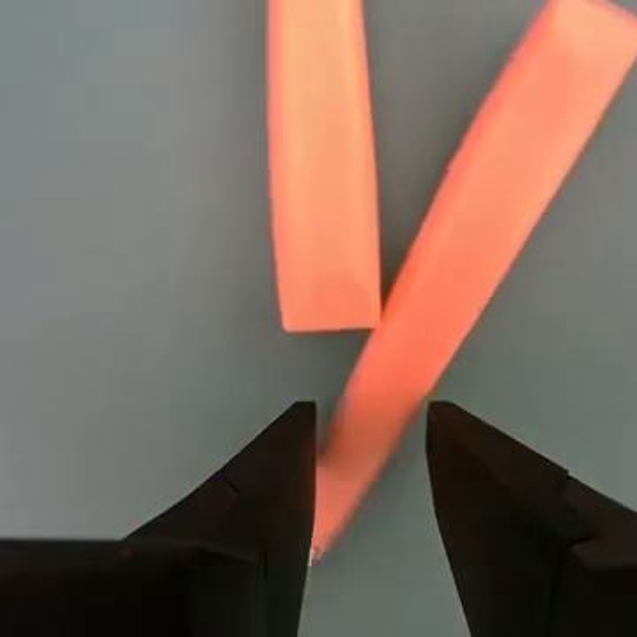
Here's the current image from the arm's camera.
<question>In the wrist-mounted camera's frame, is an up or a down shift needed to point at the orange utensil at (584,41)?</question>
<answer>Up</answer>
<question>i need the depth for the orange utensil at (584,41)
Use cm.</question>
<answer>9.6cm</answer>
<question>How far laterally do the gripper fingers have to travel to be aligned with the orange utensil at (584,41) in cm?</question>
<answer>Right: 3.5cm</answer>
